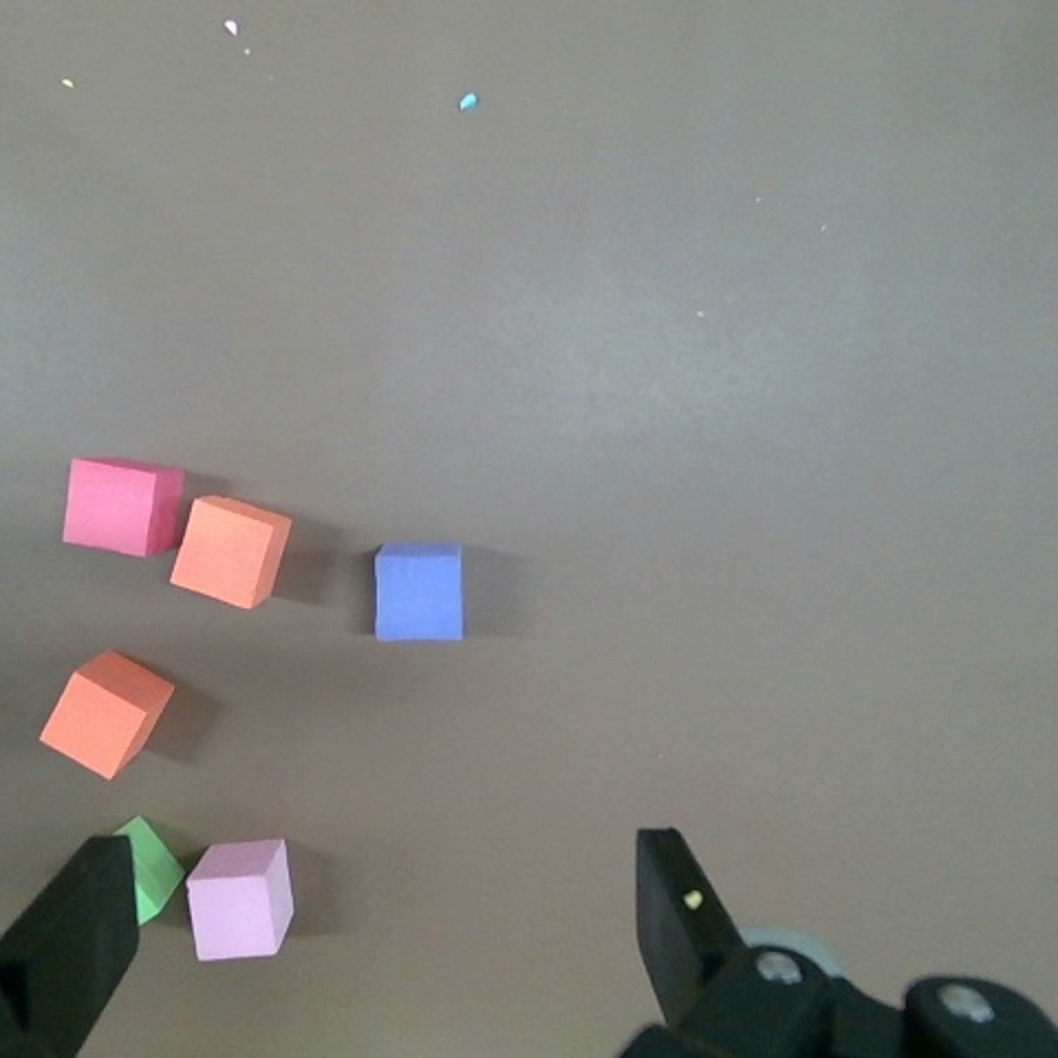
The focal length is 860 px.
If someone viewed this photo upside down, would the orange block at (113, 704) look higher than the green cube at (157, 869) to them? No
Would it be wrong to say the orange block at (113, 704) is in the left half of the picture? No
